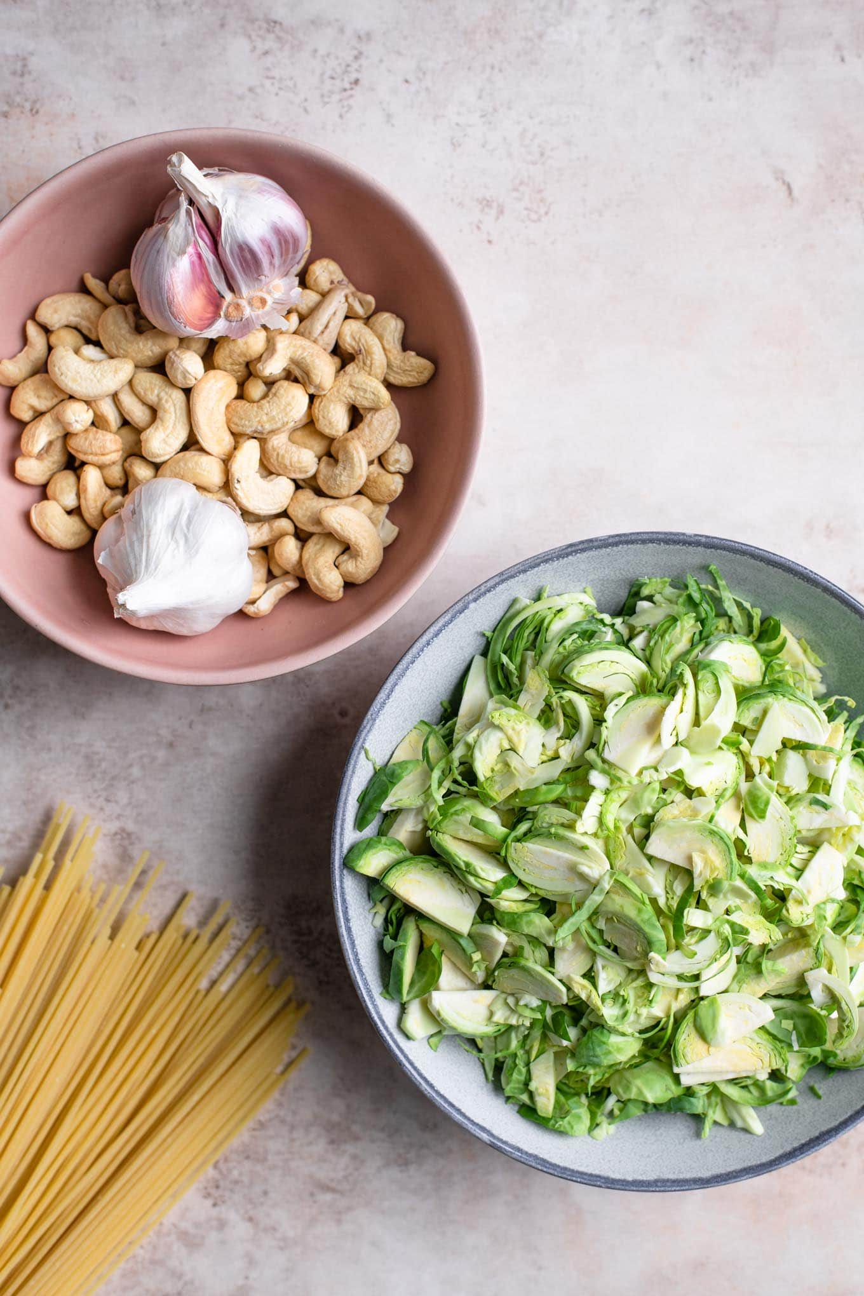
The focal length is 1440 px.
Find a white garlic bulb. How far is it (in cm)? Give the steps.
Location: (174, 559)
Edge pixels: (118, 512), (237, 610)
Apparent span = √((237 - 118)² + (610 - 512)²) = 154 px
Actual span ≈ 5.0 cm
Depth = focal length · actual span / apparent span = 1440 · 5.0 / 154 = 46.8 cm
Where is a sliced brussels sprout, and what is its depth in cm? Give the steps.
Location: (723, 1056)
Edge pixels: (673, 1054), (785, 1058)
Apparent span = √((785 - 673)² + (1058 - 1054)²) = 112 px
Actual span ≈ 3.6 cm
Depth = focal length · actual span / apparent span = 1440 · 3.6 / 112 = 46.3 cm
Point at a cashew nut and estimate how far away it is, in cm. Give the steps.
Location: (164, 416)
Edge pixels: (155, 373), (169, 458)
Apparent span = √((169 - 155)² + (458 - 373)²) = 86 px
Actual span ≈ 2.8 cm
Depth = focal length · actual span / apparent span = 1440 · 2.8 / 86 = 46.9 cm
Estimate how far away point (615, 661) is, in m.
0.467
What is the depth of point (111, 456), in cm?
48.0
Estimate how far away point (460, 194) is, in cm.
53.1
